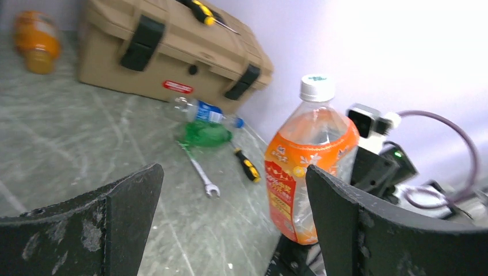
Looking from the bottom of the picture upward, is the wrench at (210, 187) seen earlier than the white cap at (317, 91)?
Yes.
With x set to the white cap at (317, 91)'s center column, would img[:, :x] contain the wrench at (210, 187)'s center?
Yes.
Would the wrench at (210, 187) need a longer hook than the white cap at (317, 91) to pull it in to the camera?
Yes.
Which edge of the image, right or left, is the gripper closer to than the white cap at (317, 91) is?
Left.
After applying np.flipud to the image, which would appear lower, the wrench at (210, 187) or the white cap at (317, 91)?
The white cap.
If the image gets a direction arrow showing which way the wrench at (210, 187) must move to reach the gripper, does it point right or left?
Right.
